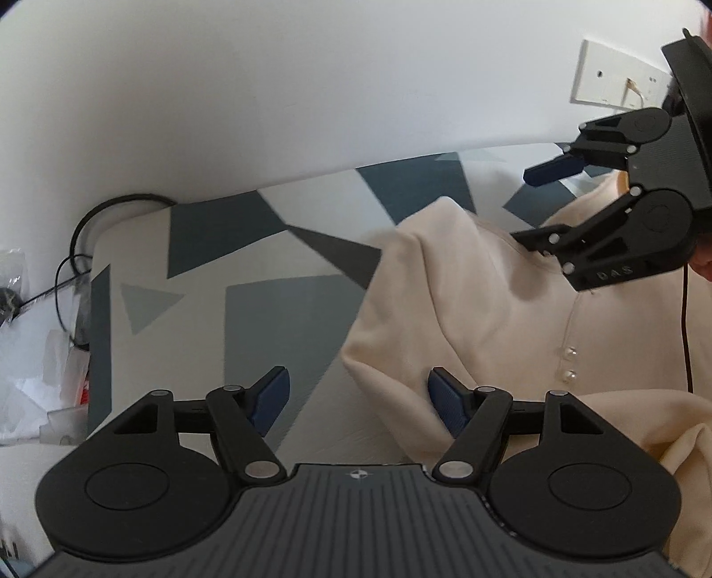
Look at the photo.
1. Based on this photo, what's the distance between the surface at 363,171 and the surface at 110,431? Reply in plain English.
Roughly 29.0 centimeters in a straight line.
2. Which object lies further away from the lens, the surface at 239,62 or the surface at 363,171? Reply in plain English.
The surface at 363,171 lies farther out.
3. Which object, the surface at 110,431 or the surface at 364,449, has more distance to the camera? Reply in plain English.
The surface at 364,449, it's more distant.
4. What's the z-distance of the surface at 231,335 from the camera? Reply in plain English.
20.6 centimeters or so.
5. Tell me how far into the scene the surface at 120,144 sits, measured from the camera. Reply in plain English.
Maybe 20.4 centimeters.
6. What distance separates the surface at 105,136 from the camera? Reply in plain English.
Depth: 19.1 centimeters.
